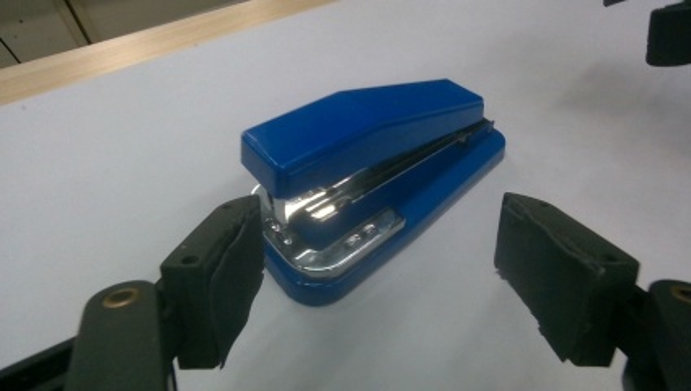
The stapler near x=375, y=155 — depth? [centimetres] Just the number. 12.4
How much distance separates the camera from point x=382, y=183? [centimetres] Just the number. 14.1
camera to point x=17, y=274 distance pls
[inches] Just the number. 5.3
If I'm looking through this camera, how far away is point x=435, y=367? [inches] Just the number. 4.6
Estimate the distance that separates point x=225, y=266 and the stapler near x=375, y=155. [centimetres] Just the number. 6.9
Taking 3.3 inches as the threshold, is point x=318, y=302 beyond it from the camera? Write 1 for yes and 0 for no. 1
